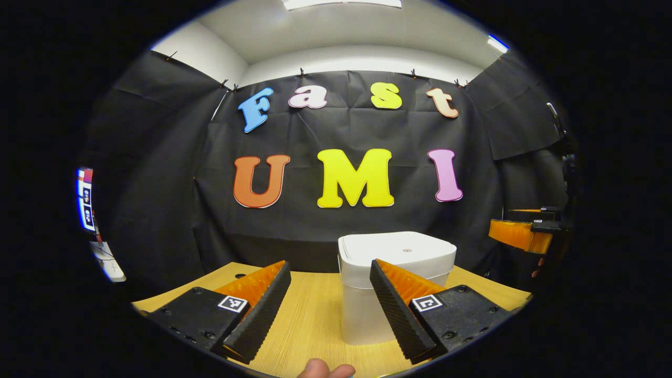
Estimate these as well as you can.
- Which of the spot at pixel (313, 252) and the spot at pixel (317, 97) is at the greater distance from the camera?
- It would be the spot at pixel (317, 97).
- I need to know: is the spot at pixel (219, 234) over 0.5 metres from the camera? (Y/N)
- Y
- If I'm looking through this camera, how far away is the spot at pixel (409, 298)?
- I'd say 0.075 metres.
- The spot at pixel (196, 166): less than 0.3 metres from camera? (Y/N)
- N
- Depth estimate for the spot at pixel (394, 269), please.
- 0.122 metres.
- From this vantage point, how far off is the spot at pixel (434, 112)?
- Approximately 0.709 metres.
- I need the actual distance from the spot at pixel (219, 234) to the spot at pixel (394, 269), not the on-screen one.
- Around 0.833 metres.
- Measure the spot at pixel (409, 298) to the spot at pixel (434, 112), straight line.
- Estimated: 1.003 metres.
